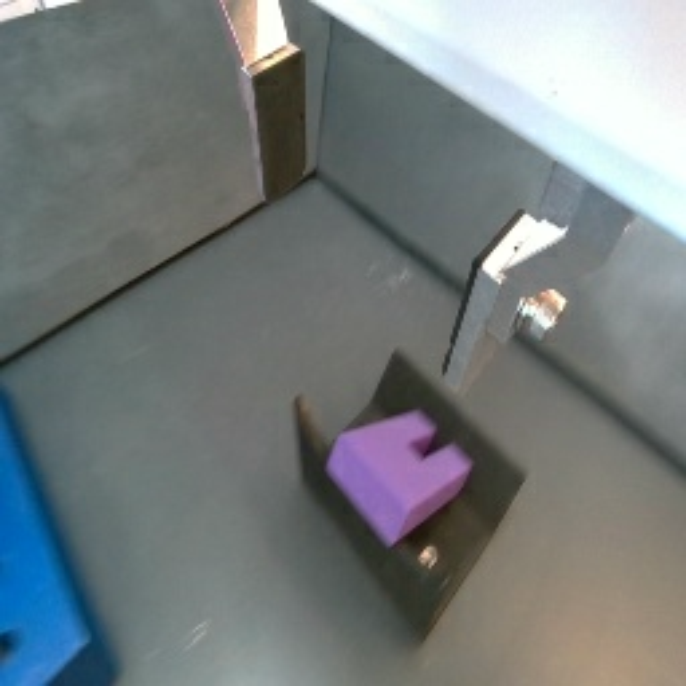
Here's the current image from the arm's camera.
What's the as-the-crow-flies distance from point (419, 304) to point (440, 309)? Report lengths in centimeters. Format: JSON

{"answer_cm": 2.2}

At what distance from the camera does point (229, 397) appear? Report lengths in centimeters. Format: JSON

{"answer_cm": 36.4}

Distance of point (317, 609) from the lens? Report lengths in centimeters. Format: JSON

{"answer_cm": 27.4}

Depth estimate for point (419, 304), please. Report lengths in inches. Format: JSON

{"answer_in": 16.7}

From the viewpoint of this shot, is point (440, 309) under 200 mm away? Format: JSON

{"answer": false}

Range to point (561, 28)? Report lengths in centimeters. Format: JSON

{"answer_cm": 6.4}

